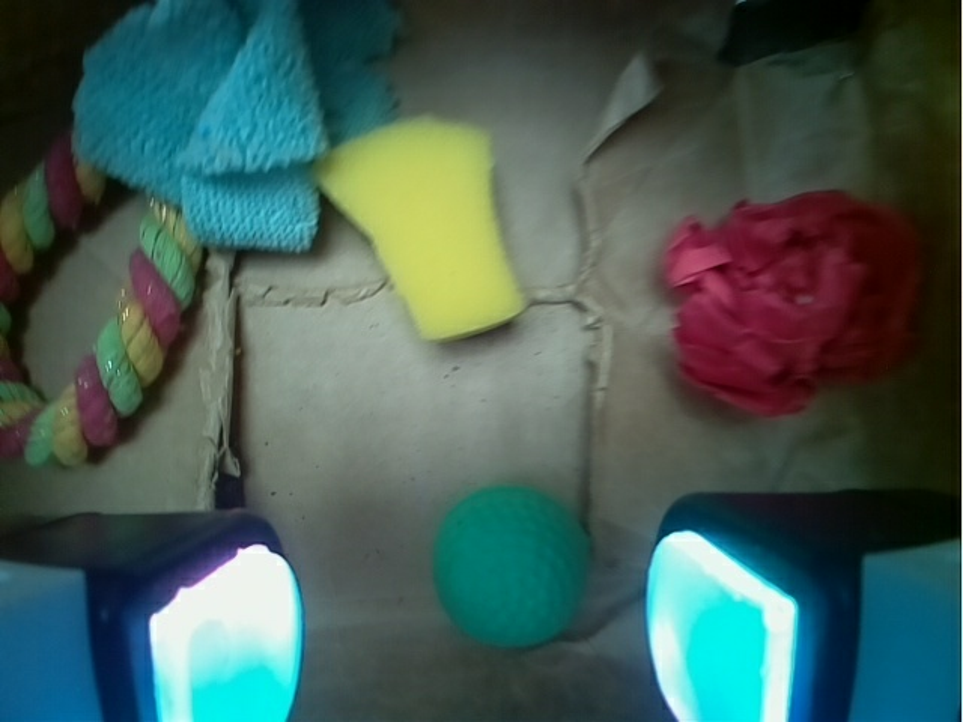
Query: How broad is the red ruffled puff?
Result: Roughly 0.054 meters.
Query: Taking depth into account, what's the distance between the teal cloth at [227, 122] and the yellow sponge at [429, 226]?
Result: Roughly 0.049 meters.
